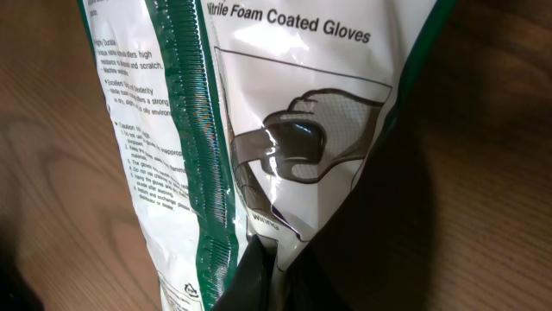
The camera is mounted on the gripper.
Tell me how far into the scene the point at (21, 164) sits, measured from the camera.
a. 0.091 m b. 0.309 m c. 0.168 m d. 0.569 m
b
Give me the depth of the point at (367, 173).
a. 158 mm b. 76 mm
a
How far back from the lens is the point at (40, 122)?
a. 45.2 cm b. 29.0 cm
b
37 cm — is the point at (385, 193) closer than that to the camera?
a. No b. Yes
b
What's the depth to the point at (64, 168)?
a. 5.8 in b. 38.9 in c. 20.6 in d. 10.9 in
d
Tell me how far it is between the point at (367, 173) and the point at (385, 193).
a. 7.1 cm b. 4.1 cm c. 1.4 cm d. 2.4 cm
c
